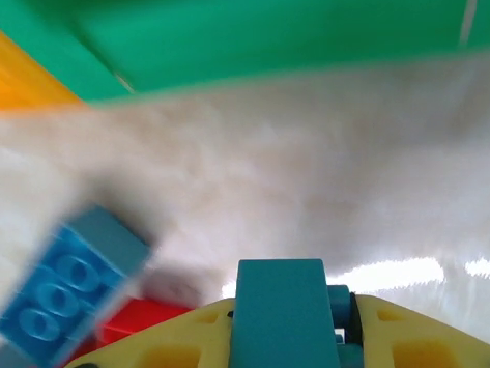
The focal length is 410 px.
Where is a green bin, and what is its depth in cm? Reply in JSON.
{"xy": [274, 5], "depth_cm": 9.2}
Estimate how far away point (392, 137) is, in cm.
13.8
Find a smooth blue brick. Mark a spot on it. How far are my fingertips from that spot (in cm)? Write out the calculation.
Where the fingertips would meet: pixel (297, 319), depth ≈ 9.3 cm
Smooth blue brick: pixel (279, 327), depth ≈ 7.8 cm
Forward = object depth − fingertip depth = 7.8 − 9.3 = -1.5 cm
Right of the fingertips ≈ -0.4 cm
Down from the fingertips ≈ -0.4 cm
Distance = √(forward² + right² + down²) = √((-1.5)² + (-0.4)² + (-0.4)²) = 1.6 cm
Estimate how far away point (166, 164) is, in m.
0.156
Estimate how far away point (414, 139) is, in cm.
13.6
